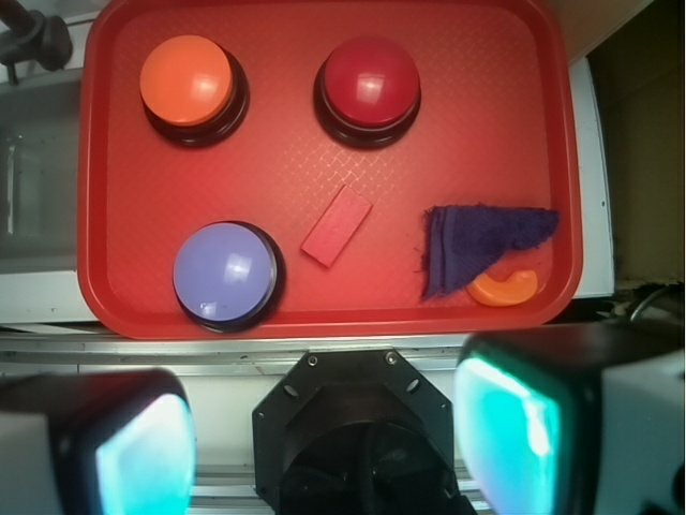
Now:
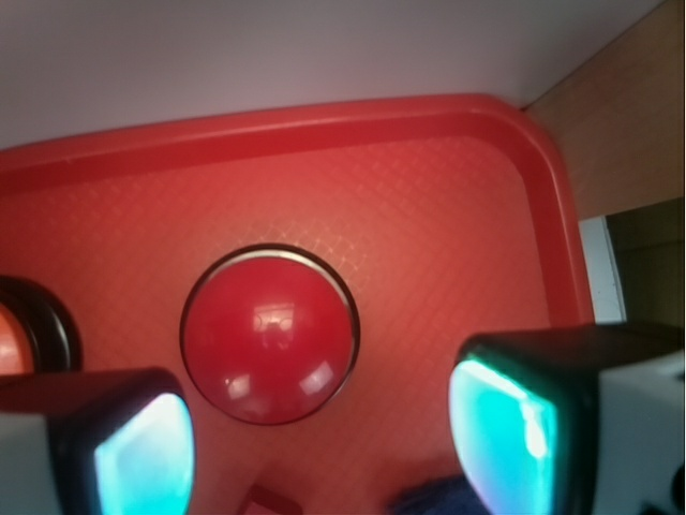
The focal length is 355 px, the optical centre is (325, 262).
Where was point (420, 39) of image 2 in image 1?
out of view
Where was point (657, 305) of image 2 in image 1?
[625, 133]
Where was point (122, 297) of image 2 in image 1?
[278, 69]
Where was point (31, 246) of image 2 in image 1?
[225, 35]
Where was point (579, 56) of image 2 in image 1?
out of view
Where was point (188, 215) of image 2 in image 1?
[321, 28]
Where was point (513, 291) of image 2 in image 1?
[520, 102]
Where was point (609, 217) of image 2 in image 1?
[594, 76]
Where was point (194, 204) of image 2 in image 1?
[325, 23]
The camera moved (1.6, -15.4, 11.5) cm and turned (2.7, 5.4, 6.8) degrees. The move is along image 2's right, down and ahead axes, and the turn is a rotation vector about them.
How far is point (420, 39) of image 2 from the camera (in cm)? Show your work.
In image 1: out of view, so can't triangulate
Depth ≈ 14.1 cm
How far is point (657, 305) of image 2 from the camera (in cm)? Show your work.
In image 1: (625, 133)
Lens distortion: too large to triangulate
Depth ≈ 19.9 cm
